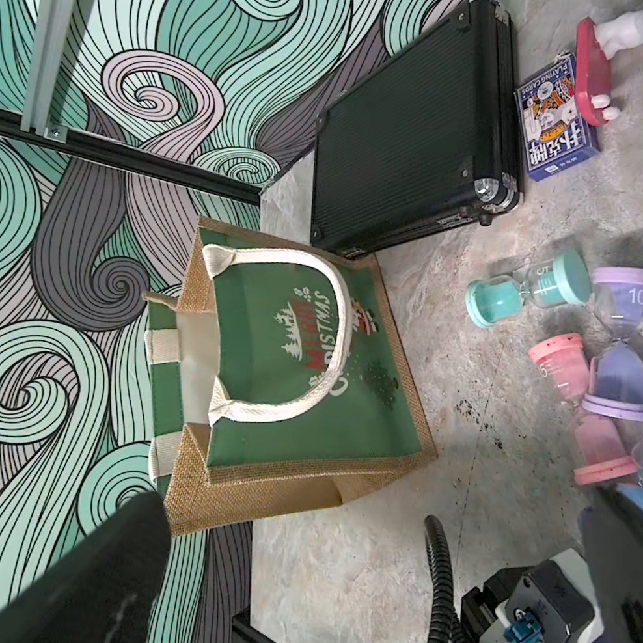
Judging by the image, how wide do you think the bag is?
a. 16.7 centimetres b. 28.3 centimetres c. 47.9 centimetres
b

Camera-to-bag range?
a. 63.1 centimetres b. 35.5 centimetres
b

